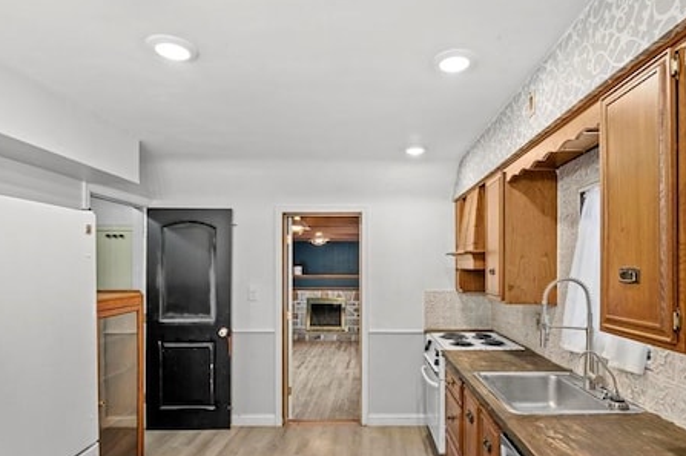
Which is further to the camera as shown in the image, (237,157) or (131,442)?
(237,157)

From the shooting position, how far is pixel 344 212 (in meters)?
4.32

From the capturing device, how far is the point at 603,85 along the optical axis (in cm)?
152

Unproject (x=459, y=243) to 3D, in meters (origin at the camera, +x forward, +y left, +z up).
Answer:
(4.03, -1.09, -0.15)

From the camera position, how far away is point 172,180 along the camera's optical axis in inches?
170

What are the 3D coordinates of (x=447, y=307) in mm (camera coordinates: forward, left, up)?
(4166, -1017, -780)

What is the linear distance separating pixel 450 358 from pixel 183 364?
2.63 m

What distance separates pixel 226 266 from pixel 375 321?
151 centimetres

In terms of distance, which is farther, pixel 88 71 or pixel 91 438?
pixel 88 71

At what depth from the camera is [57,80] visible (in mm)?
2403

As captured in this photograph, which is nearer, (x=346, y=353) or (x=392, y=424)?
(x=392, y=424)

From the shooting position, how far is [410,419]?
13.5 ft

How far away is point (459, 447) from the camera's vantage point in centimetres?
248

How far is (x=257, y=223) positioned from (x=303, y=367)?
10.1 ft

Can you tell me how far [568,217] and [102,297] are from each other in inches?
113

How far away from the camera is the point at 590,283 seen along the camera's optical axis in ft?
7.13

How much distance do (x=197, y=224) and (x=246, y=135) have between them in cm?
133

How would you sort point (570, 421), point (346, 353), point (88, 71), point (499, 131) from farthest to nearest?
point (346, 353)
point (499, 131)
point (88, 71)
point (570, 421)

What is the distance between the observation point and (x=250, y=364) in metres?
4.26

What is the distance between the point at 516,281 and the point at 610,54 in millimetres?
1498

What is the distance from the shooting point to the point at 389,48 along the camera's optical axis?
1.97m

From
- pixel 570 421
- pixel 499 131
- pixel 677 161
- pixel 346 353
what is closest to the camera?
pixel 677 161

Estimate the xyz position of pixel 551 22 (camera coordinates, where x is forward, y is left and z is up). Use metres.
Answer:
(1.73, -0.82, 0.80)
